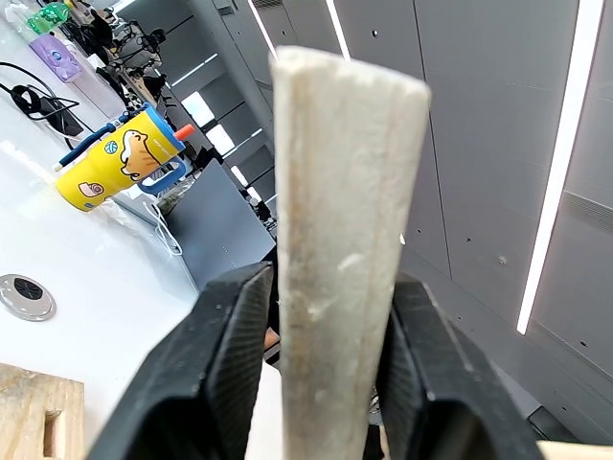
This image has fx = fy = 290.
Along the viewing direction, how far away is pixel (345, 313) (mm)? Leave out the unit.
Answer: 63
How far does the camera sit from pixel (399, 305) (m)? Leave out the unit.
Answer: 0.068
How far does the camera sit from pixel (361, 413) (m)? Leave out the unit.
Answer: 0.073
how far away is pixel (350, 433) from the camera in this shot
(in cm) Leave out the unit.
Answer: 7.6
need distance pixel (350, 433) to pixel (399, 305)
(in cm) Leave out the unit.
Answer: 3.7
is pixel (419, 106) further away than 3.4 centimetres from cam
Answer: yes
